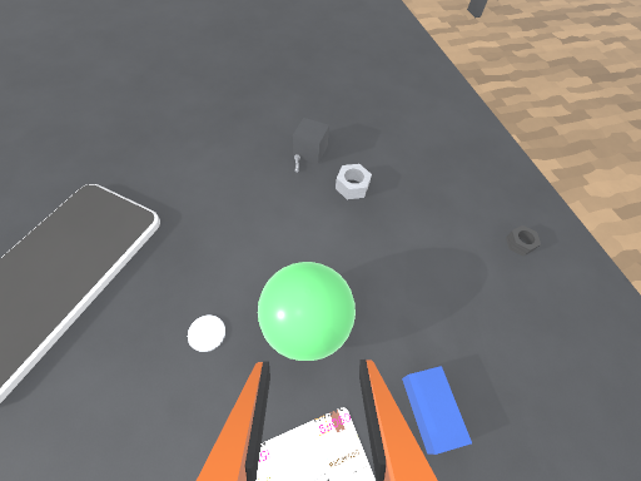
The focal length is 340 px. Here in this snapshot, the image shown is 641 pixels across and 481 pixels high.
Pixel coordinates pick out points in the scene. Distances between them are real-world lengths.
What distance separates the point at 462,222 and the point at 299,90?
0.210 meters

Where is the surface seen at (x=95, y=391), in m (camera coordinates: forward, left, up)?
(0.201, 0.132, -0.089)

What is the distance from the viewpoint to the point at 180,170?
291mm

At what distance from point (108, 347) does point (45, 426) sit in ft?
0.158

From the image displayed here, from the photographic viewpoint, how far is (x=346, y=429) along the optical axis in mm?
197

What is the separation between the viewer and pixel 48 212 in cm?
26.3

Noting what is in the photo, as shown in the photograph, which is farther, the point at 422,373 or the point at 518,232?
the point at 518,232

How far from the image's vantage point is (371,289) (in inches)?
9.56

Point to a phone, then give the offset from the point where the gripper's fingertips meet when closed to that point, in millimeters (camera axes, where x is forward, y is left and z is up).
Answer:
(63, 272), offset (121, 171, 19)

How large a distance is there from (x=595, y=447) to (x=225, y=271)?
0.826ft

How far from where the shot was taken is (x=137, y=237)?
0.808 feet

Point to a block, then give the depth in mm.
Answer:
[436,411], 191 mm

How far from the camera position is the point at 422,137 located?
12.88 inches

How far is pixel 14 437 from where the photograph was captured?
7.38 inches

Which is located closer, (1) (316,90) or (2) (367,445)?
(2) (367,445)

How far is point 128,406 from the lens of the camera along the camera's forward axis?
0.649ft

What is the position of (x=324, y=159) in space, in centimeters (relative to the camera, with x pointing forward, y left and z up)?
(30.6, -0.4, 7.2)

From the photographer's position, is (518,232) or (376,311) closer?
(376,311)

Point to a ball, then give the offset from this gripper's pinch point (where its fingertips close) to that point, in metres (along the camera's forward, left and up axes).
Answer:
[306, 311], offset (0.066, 0.006, 0.004)

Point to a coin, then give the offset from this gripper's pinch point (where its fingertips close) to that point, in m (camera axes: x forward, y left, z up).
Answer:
(205, 333), offset (0.111, 0.072, -0.019)

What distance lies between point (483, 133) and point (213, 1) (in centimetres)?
37.3

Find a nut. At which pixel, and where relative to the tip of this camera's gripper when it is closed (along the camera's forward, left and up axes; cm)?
(354,175), offset (18.2, -3.1, 9.5)
